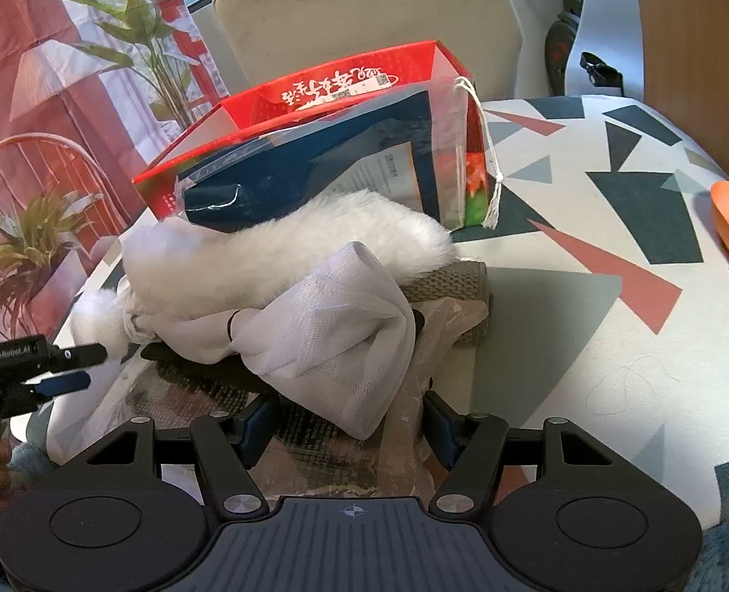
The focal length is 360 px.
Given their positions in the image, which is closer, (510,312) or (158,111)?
(510,312)

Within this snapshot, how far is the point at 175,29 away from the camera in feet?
2.132

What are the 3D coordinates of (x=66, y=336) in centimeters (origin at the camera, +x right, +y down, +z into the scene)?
(-43.3, 5.3, 39.3)

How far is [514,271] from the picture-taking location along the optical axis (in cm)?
25.4

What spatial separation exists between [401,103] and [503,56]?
509mm

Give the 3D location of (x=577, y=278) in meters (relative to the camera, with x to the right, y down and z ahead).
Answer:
(0.156, -0.015, 0.231)

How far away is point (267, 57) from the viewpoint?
47.4cm

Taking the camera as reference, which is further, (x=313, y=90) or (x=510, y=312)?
(x=313, y=90)

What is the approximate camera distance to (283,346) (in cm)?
13.3

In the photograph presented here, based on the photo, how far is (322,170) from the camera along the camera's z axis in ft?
0.572

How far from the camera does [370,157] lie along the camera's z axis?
17.8cm

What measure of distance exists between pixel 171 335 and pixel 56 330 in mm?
435

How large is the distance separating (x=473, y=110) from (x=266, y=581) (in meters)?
0.269

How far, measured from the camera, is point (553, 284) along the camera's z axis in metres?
0.234

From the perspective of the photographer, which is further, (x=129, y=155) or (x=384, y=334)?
(x=129, y=155)

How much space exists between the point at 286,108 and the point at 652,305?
18.59 inches

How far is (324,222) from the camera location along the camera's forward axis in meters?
0.185

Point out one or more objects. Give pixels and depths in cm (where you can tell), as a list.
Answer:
- knitted grey cloth (463, 284): 20.4 cm
- red paper bag (317, 96): 42.6 cm
- blue plastic pouch (317, 168): 17.3 cm
- clear plastic bag (415, 410)
- patterned table (608, 313): 20.4 cm
- beige chair (366, 19): 40.1 cm
